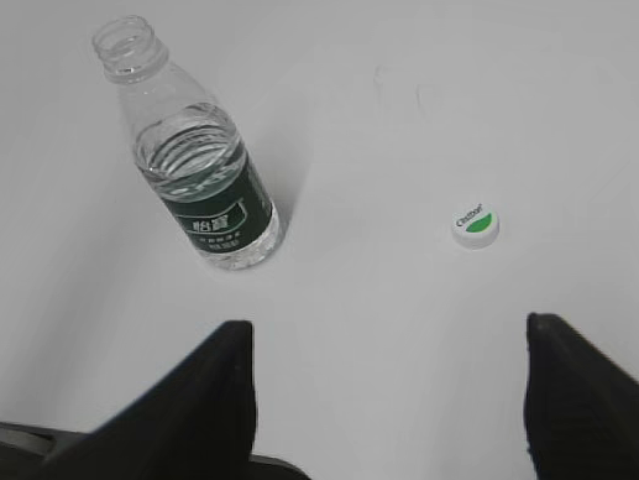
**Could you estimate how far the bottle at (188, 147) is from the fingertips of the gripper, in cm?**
24.2

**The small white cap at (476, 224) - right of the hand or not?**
Yes

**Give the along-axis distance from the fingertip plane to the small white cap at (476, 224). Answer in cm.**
25.7

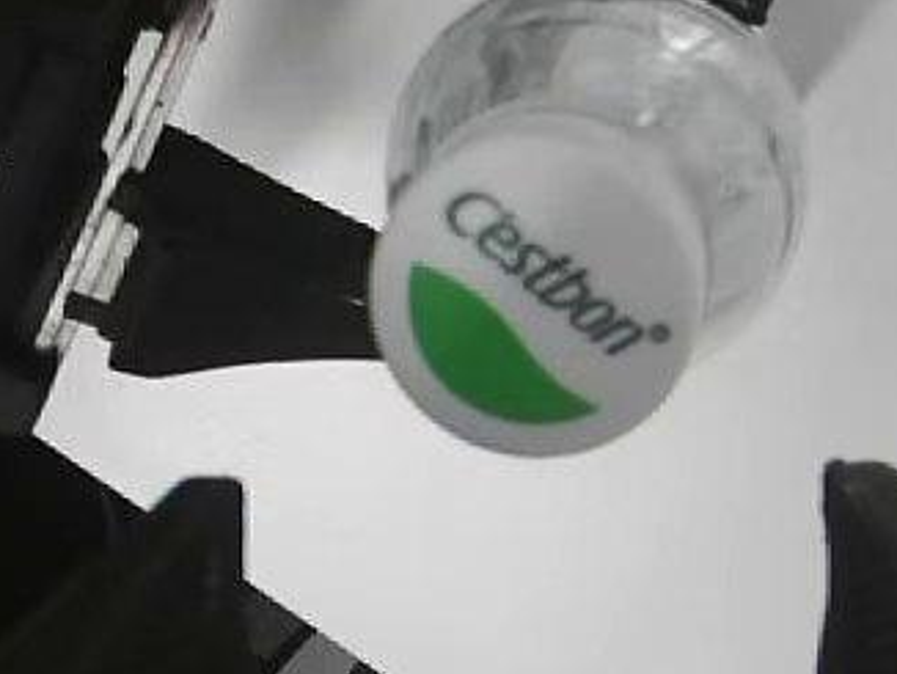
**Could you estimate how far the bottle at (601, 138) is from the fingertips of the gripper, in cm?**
4.1

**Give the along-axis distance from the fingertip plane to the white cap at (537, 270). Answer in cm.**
1.8

